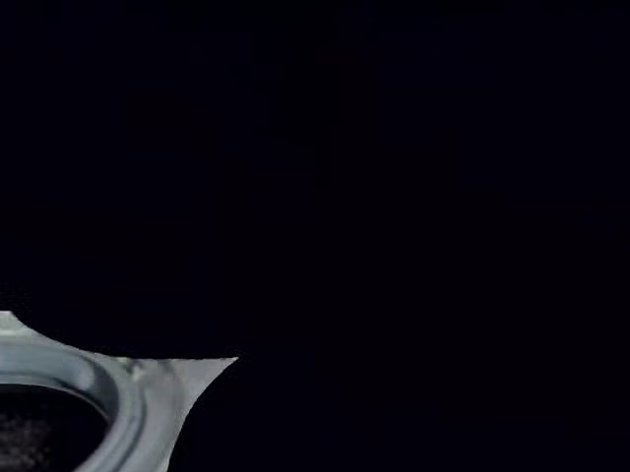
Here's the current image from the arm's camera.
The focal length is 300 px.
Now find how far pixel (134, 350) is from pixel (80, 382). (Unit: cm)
43.4

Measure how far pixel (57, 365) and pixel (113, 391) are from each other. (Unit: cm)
11.0

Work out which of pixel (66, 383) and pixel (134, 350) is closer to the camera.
pixel (134, 350)

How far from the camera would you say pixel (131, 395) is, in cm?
35.9

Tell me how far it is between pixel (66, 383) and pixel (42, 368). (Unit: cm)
4.1

